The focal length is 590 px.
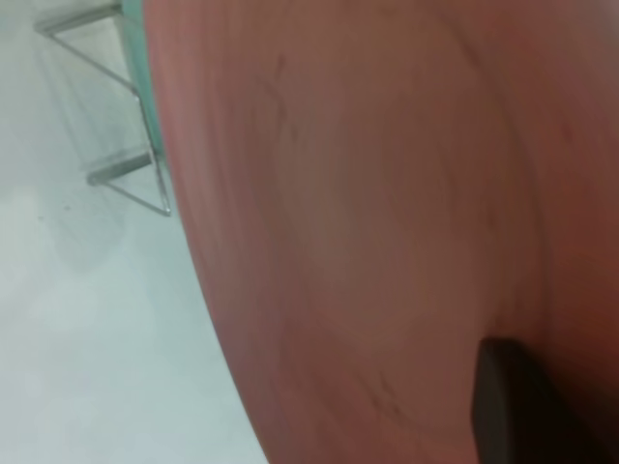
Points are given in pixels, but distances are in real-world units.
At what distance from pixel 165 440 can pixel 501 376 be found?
38.9cm

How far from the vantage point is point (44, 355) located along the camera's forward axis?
362mm

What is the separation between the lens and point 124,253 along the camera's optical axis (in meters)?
0.37

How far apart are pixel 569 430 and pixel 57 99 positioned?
0.30m

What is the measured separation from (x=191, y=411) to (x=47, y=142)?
0.764 ft

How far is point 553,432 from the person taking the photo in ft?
0.30

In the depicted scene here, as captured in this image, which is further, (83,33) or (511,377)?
(83,33)

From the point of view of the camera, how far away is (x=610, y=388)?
4.25 inches

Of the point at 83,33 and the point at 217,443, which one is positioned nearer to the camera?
the point at 83,33

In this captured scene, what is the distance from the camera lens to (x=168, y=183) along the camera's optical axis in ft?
1.22

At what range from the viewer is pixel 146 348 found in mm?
407

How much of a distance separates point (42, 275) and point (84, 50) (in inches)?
5.10

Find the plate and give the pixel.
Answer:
(368, 213)

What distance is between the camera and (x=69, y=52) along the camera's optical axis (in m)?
0.31

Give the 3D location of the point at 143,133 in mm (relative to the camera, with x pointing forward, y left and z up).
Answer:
(352, 96, 61)

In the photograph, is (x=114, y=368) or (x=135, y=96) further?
(x=114, y=368)

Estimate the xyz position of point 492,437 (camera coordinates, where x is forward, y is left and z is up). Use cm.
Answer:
(11.1, -3.5, -3.8)

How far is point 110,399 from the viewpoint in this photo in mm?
403
